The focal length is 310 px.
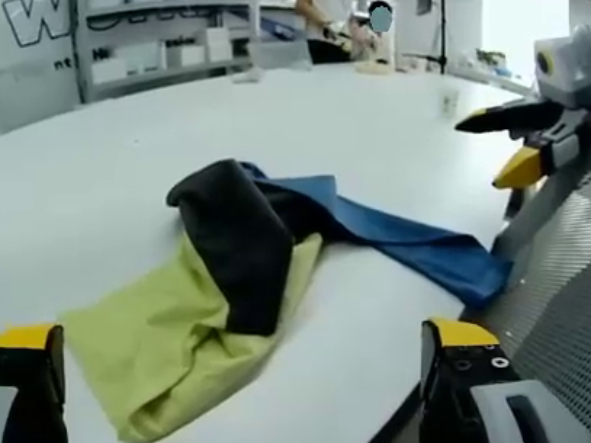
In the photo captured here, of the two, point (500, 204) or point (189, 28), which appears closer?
point (500, 204)

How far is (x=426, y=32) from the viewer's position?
428.8 centimetres

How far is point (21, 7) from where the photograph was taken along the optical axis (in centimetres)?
122.2

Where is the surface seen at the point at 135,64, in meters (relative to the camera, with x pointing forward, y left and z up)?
(1.945, 1.226, 1.217)

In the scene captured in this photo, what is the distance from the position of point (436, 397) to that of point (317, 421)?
4.43 inches

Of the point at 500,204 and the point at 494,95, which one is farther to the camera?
the point at 494,95

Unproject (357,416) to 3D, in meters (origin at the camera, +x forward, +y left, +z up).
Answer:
(0.164, -0.043, -0.123)

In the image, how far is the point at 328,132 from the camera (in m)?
0.58

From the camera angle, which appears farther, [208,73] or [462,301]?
[208,73]

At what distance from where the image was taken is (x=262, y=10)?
2.95 m

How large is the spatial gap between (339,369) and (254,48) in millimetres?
1571

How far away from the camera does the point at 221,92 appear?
92.0 cm

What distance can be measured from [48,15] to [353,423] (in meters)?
2.95

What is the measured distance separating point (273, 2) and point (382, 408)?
3114 mm

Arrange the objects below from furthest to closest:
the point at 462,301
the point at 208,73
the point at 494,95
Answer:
the point at 208,73, the point at 494,95, the point at 462,301

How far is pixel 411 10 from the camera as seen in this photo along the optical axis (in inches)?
168.11

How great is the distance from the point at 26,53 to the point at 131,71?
98.5 centimetres

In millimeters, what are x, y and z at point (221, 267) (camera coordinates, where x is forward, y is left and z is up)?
(215, 52, -34)

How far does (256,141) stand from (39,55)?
2495mm

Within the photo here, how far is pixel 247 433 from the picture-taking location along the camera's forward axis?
0.15 m

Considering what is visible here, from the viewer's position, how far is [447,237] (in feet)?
1.00

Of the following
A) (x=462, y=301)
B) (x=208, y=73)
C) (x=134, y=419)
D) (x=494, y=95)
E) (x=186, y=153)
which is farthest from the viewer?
(x=208, y=73)

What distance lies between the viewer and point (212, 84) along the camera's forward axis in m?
1.06
